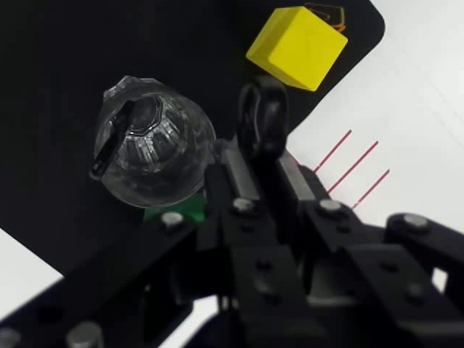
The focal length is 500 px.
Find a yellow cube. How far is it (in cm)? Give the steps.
Pixel: (298, 45)
Edges: (265, 25), (329, 68)
Span in pixels = √((329 - 265)² + (68 - 25)²) = 77 px
Physical span ≈ 6.4 cm
Distance from the camera = focal length × physical span / span in pixels = 500 × 6.4 / 77 = 41.6 cm
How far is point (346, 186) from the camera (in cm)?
48.9
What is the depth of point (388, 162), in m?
0.490
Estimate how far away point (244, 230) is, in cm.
11.6
